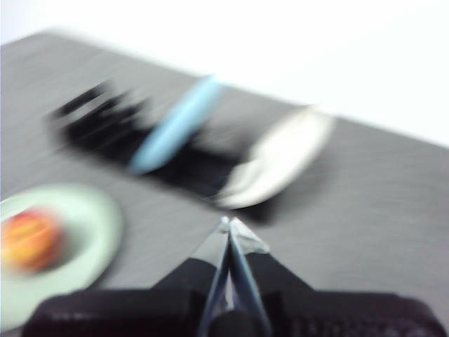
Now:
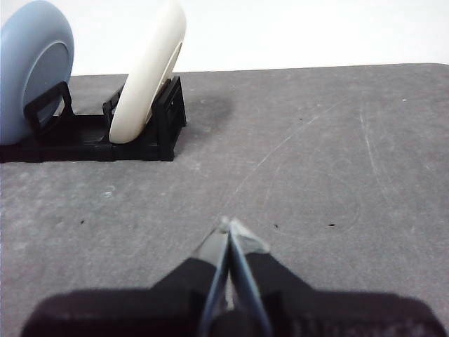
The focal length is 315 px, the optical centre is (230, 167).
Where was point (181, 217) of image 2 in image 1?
hidden
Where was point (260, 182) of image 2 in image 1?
[336, 286]
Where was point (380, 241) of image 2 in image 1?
out of view
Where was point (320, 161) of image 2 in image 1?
[393, 282]
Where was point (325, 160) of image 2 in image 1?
[398, 283]
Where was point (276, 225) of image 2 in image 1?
out of view
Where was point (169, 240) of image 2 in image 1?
hidden
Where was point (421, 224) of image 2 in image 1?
out of view
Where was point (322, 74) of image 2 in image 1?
[429, 156]
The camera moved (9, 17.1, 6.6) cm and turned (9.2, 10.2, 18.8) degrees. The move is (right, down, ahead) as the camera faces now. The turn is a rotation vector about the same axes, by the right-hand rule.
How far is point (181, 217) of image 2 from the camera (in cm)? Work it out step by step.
In image 1: hidden, so can't triangulate
Estimated depth ≈ 32.3 cm
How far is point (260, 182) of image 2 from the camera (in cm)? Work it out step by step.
In image 1: (336, 286)
Lens distortion: small
With the camera's turn undone = (336, 286) rotated by (-9.2, -10.2, -18.8) degrees = (323, 305)
Shift in y = 305 - 182 = 123 px
Pixels from centre = 305 - 167 = 138 px
Depth = (focal length * move down - pixels from centre * move ahead) / shift = (315 * 17.1 - 138 * 6.6) / 123 = (5386.5 - 910.8) / 123 = 4475.7 / 123 = 36.4 cm
